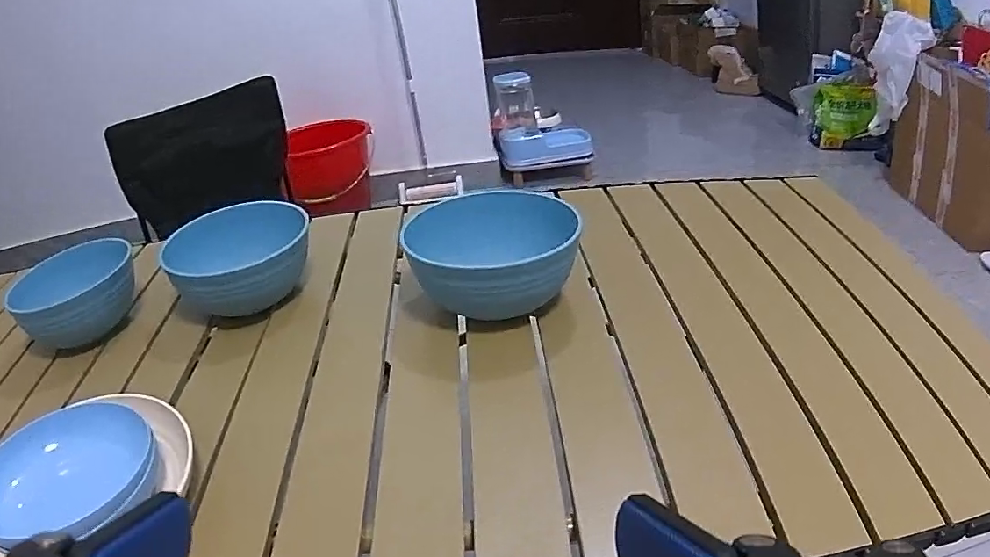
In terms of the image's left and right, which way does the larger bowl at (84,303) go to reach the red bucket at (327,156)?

Right.

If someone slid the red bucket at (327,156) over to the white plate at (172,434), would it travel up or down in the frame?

Down.

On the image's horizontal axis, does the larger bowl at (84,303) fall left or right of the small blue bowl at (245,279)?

Left.

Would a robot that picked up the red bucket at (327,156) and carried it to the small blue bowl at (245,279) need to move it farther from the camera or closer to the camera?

Closer.

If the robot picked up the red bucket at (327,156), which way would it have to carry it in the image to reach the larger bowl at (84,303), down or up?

Down.

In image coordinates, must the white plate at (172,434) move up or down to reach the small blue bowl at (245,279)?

Up.

